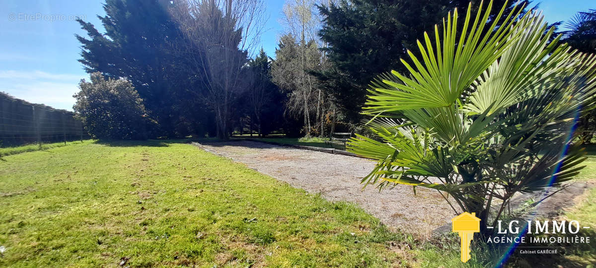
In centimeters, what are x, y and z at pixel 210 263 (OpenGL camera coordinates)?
(-70, -104, -194)

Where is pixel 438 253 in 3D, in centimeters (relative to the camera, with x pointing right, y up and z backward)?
(116, -99, -201)

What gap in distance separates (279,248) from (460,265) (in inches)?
54.8

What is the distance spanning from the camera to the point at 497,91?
5.30 feet

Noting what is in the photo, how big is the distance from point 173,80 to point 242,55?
6.50 m

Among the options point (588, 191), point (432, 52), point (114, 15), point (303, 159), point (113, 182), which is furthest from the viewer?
point (114, 15)

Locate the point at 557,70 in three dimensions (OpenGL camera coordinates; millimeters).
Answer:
(1636, 401, -1532)

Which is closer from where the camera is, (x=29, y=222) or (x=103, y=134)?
(x=29, y=222)

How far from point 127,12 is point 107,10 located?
2187mm

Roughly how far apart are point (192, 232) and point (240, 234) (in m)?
0.48

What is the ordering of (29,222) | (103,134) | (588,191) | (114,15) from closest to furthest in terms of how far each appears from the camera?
(29,222), (588,191), (103,134), (114,15)

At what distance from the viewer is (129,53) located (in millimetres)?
19609

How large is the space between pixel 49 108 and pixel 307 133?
582 inches

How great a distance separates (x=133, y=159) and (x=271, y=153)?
4893mm

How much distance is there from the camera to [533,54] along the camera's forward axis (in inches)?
54.9

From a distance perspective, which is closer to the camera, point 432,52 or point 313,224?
point 432,52

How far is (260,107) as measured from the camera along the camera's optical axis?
22.8 meters

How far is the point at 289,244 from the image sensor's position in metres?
2.22

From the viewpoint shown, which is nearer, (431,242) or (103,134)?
(431,242)

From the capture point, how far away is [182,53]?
61.8 feet

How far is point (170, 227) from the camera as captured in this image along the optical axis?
256 cm

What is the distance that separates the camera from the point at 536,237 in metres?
1.98

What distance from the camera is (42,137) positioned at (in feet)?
37.1
